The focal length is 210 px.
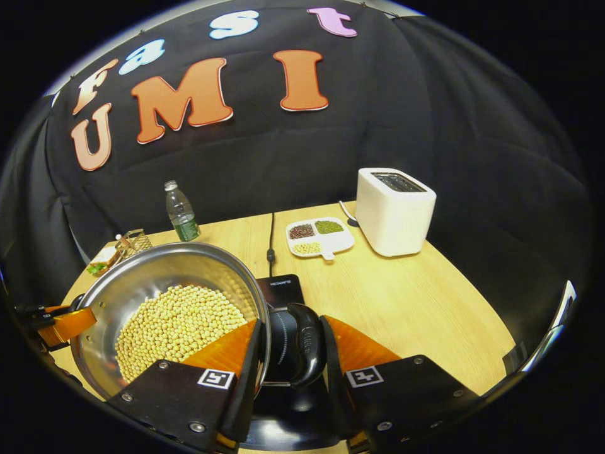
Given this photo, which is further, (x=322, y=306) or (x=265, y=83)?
(x=265, y=83)

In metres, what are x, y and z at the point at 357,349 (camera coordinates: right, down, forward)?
(0.032, 0.075, 0.088)

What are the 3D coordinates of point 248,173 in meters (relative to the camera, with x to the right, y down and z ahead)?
(-0.180, -0.206, 0.645)

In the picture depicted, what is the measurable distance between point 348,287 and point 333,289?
2.8 cm

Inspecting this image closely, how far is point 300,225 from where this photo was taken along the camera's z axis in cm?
54.6

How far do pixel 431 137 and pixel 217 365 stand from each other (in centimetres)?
93.9

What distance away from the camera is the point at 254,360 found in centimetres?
8.1

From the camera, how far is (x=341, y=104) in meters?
0.56

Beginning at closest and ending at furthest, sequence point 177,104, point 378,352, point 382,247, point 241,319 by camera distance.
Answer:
point 378,352
point 241,319
point 382,247
point 177,104

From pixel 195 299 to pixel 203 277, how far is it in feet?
0.12

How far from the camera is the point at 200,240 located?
568 mm

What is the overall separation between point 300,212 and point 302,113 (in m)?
0.38

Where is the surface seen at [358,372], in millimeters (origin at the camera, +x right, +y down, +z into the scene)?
(26, 71, 63)

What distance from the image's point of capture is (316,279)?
379 millimetres

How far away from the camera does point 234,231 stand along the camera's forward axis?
0.59 meters

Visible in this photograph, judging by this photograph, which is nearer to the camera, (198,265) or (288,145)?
(198,265)

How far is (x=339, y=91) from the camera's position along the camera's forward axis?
526mm

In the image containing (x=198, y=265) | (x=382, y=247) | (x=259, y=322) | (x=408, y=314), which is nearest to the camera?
(x=259, y=322)

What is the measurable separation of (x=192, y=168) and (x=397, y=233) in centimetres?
65.2

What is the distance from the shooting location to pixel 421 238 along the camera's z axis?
1.208ft

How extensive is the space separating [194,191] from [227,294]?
57.0 cm

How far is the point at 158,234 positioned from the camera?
0.63 meters
